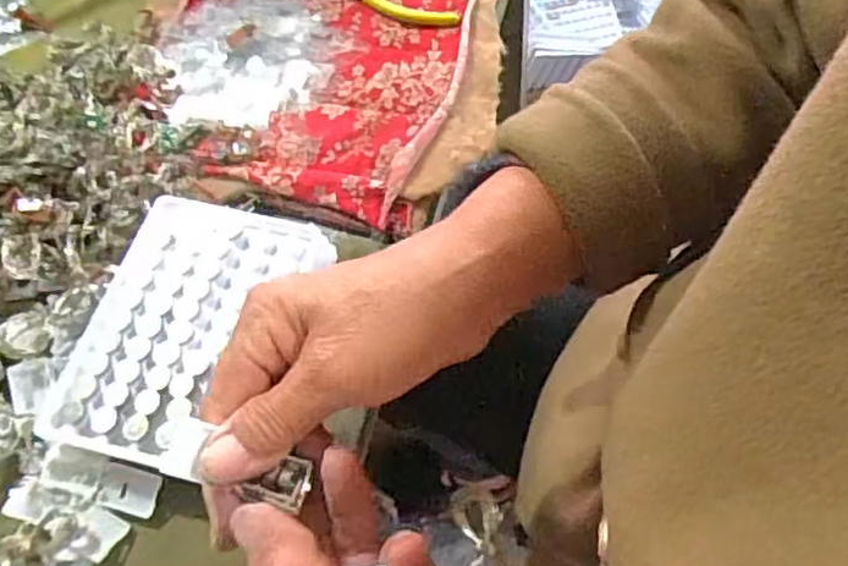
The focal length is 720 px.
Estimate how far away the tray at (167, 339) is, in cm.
35.4
